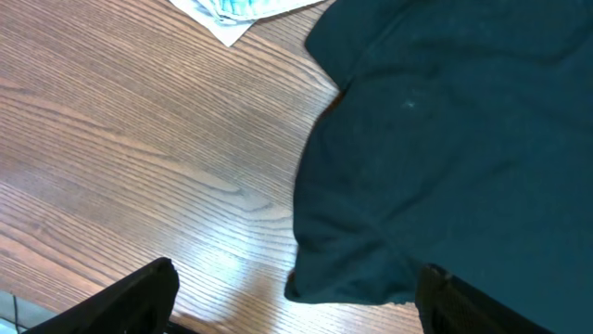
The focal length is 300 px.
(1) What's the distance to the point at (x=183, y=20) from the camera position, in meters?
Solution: 0.320 meters.
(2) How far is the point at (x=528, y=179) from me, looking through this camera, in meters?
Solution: 0.334 meters.
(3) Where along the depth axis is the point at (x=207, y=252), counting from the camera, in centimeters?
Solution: 36.8 centimeters.
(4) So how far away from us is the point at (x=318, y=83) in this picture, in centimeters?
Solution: 32.6 centimeters.
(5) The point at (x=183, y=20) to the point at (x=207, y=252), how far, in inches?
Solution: 10.5 inches.
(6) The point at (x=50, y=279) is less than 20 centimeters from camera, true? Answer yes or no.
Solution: No.
